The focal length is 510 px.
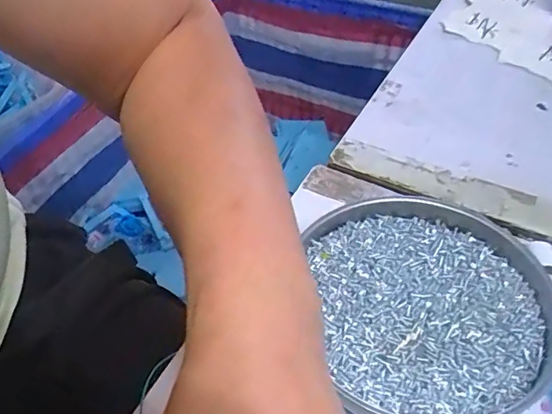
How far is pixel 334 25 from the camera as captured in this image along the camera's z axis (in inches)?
43.08

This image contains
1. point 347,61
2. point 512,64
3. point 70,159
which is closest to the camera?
point 512,64

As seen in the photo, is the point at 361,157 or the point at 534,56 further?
the point at 534,56

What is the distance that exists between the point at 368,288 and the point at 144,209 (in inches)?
29.43

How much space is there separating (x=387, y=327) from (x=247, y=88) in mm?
152

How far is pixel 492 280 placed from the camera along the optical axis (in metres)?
0.293

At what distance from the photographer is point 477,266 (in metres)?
0.299

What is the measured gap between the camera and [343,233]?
314 mm

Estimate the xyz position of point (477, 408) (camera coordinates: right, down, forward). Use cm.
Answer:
(9.4, 9.5, 24.4)

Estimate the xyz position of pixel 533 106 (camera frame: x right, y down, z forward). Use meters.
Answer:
(0.196, -0.076, 0.407)

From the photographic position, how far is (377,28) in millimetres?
1055

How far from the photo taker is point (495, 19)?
0.499m

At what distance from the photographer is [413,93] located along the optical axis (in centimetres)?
42.1

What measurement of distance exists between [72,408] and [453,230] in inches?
10.51

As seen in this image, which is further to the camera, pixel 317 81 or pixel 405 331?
pixel 317 81

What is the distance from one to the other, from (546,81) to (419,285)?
0.248 meters

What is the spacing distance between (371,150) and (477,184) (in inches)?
2.92

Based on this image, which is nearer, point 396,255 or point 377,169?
point 396,255

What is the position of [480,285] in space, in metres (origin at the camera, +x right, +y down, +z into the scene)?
(0.113, 0.044, 0.292)

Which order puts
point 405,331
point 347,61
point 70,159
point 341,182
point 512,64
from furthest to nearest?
1. point 347,61
2. point 70,159
3. point 512,64
4. point 341,182
5. point 405,331

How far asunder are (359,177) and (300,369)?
0.697 feet

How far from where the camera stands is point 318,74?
1.209 m

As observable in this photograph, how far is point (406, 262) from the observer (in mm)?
299
